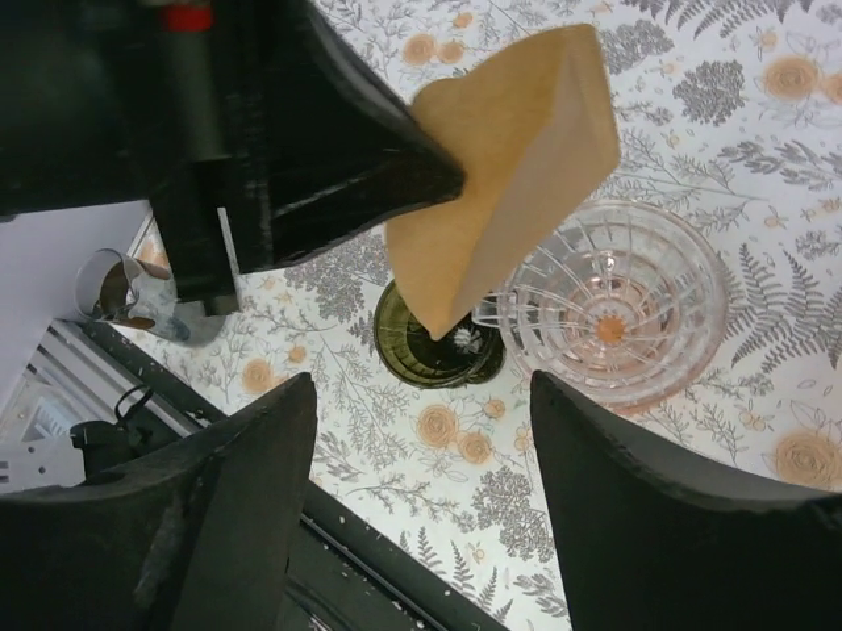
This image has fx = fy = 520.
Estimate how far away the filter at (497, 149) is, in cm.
18.1
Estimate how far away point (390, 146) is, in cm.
15.8
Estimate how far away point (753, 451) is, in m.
0.389
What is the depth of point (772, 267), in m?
0.408
